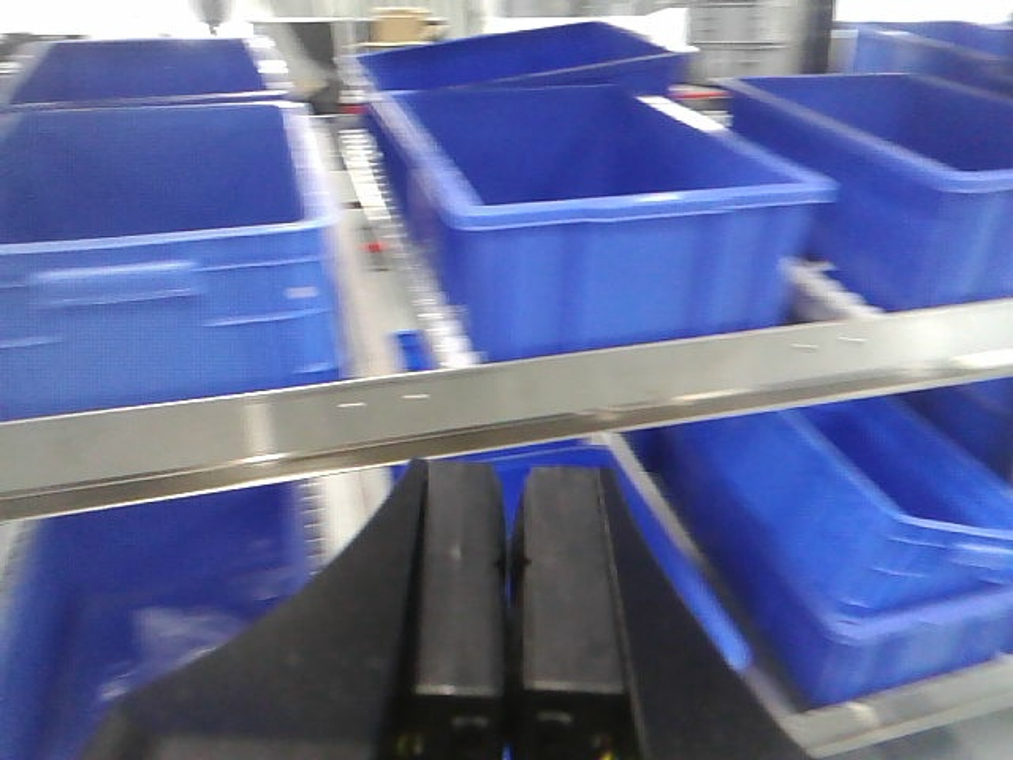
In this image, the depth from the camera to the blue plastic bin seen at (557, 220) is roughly 0.676 m.
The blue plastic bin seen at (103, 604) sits 1.120 m from the camera.
